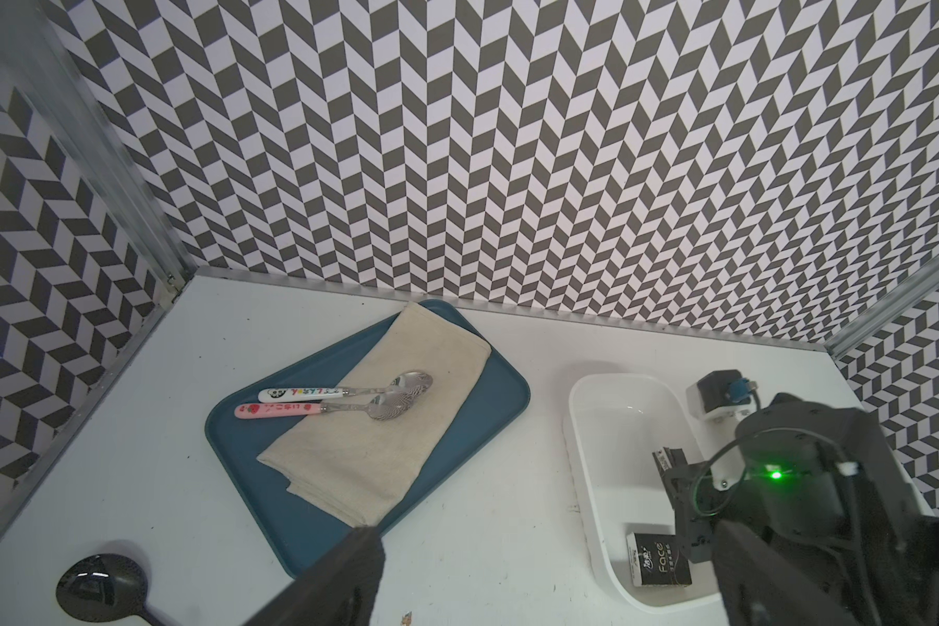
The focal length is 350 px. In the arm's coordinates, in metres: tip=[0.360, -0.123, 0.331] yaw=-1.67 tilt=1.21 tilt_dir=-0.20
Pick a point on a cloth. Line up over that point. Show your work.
Cloth: pixel (380, 444)
Where the gripper would land: (431, 618)
Offset right in the image ≈ -0.082 m
Offset up in the image ≈ 0.148 m
Image right, in the arm's axes = (cos(yaw), sin(yaw)) = (cos(-1.67), sin(-1.67)) = (-0.099, -0.995)
Image up, in the arm's axes = (-sin(yaw), cos(yaw)) = (0.995, -0.099)
Move = offset right × image right + offset up × image up = -0.082 × (-0.099, -0.995) + 0.148 × (0.995, -0.099) = (0.155, 0.067) m
Goal = tip + move = (0.360, -0.123) + (0.155, 0.067) = (0.515, -0.056) m
Length of the move = √(0.155² + 0.067²) = 0.169 m
Lined up before the move (within 0.02 m)? 0.169 ≥ 0.02, so no
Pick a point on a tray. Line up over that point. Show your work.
Tray: pixel (498, 403)
Where the gripper would land: (431, 618)
Offset right in the image ≈ 0.059 m
Offset up in the image ≈ 0.219 m
Image right, in the arm's axes = (cos(yaw), sin(yaw)) = (cos(-1.67), sin(-1.67)) = (-0.099, -0.995)
Image up, in the arm's axes = (-sin(yaw), cos(yaw)) = (0.995, -0.099)
Move = offset right × image right + offset up × image up = 0.059 × (-0.099, -0.995) + 0.219 × (0.995, -0.099) = (0.212, -0.080) m
Goal = tip + move = (0.360, -0.123) + (0.212, -0.080) = (0.572, -0.203) m
Length of the move = √(0.212² + (-0.080)²) = 0.227 m
Lined up before the move (within 0.02 m)? 0.227 ≥ 0.02, so no
